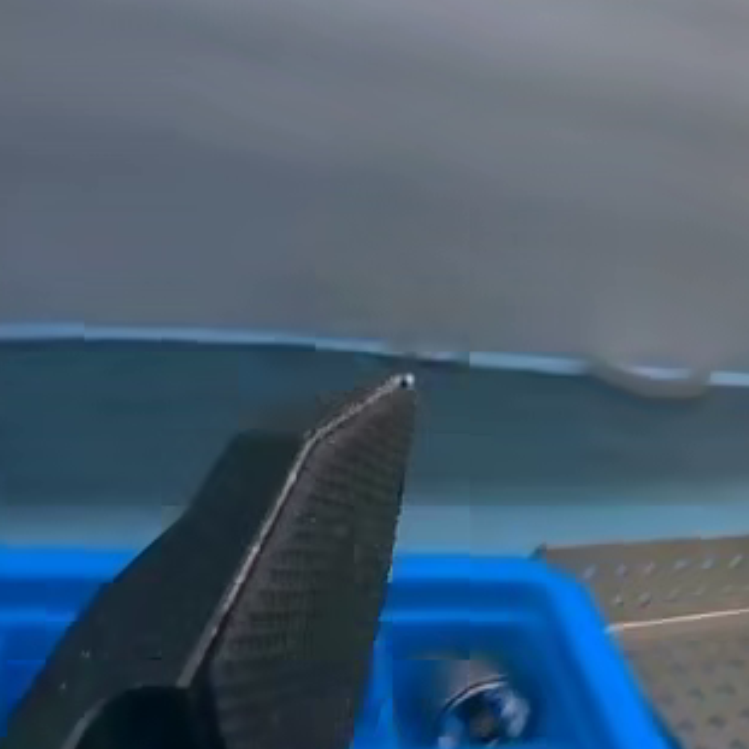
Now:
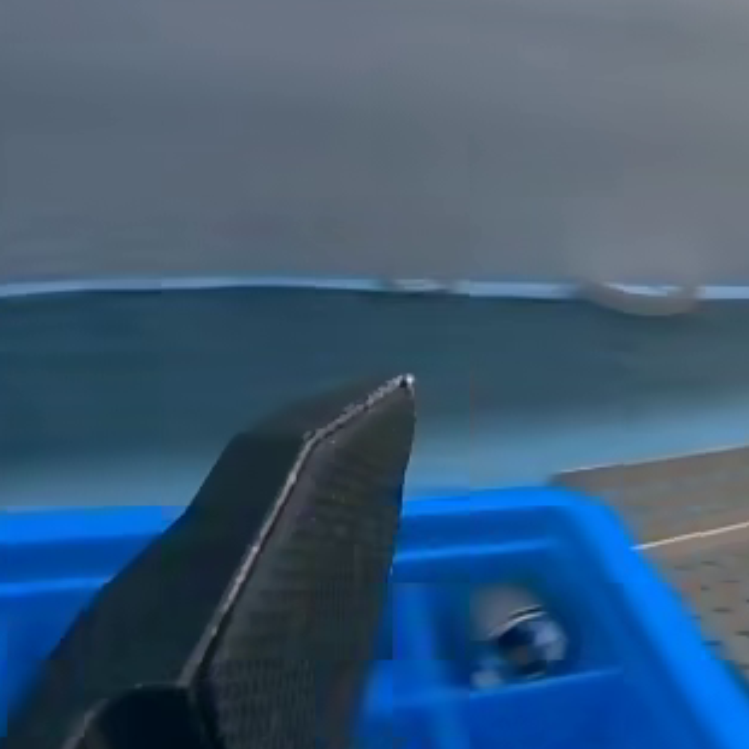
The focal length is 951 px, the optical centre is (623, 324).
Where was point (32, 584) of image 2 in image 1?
[25, 615]
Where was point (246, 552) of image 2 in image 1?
on the gripper
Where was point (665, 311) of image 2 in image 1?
[677, 394]
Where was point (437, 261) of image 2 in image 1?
[456, 330]
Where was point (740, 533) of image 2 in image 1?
[722, 621]
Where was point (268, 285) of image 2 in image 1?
[291, 342]
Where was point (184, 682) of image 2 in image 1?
on the gripper
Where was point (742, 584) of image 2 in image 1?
[718, 672]
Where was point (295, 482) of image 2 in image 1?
on the gripper
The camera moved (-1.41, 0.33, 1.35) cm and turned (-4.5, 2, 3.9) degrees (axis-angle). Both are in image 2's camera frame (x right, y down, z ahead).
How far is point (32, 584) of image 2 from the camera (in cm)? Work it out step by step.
Match in image 1: (25, 615)
Lens distortion: too large to triangulate
Depth ≈ 24.0 cm
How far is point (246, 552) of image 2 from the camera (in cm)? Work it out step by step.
Match in image 1: it moves with the camera, so can't triangulate
Depth ≈ 6.6 cm
